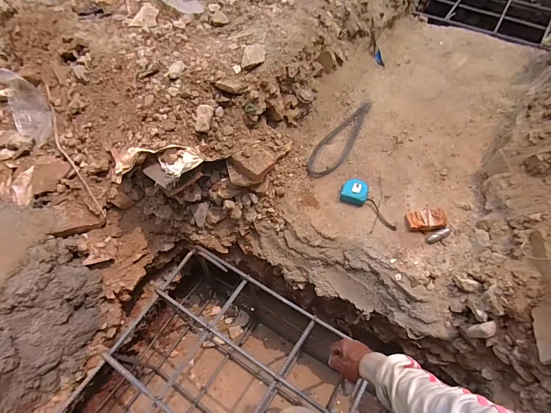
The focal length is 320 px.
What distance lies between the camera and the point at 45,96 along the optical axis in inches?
43.95

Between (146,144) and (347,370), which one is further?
(146,144)

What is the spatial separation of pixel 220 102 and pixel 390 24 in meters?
0.977

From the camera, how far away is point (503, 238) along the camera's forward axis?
33.25 inches

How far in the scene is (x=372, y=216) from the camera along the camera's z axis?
98.0 centimetres

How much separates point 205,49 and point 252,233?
1.995 feet

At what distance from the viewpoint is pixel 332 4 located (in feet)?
4.232

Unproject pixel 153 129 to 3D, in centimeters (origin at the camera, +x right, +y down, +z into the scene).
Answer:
(-34.4, -21.7, 90.2)

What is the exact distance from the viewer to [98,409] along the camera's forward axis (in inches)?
47.16

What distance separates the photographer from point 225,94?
94.1cm

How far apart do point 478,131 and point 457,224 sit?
44.3 centimetres

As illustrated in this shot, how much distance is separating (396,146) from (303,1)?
26.11 inches

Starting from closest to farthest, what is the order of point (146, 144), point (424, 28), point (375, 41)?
point (146, 144) < point (375, 41) < point (424, 28)

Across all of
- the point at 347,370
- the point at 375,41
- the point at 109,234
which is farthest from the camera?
the point at 375,41

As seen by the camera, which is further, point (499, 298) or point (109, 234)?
point (109, 234)

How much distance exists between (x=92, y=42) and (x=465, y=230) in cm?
129.4

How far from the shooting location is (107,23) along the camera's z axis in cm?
107.3

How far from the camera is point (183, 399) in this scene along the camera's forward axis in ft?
4.208

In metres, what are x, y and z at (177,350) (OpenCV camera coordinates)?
(-0.425, 0.625, 1.371)

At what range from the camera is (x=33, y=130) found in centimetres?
109.0

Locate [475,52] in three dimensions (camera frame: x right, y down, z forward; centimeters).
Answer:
(92.4, -71.2, 150.0)

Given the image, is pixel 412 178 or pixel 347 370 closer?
pixel 347 370

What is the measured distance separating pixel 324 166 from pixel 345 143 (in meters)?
0.138
